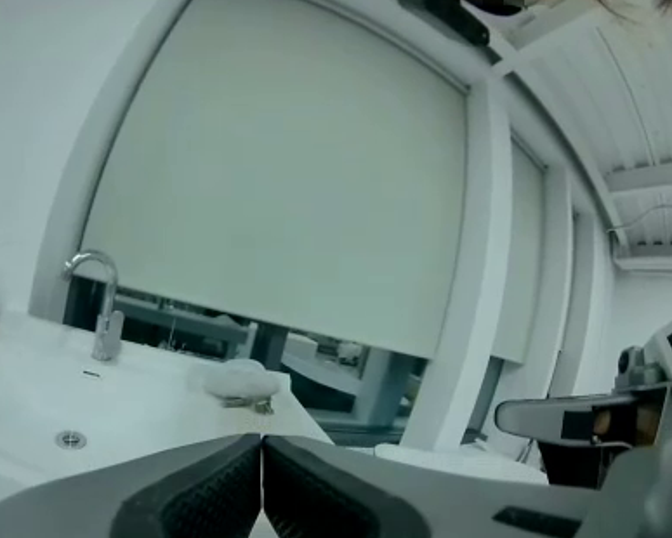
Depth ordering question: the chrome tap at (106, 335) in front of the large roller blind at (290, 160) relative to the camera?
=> yes
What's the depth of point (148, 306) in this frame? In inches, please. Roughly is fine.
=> Point (148, 306) sits about 44 in away.
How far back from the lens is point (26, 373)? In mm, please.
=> The camera is 245 mm from point (26, 373).
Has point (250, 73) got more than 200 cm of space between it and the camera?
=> no
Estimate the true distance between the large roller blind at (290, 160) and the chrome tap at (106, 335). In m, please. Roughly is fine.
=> It's about 0.82 m.
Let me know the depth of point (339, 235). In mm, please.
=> The camera is 1012 mm from point (339, 235).
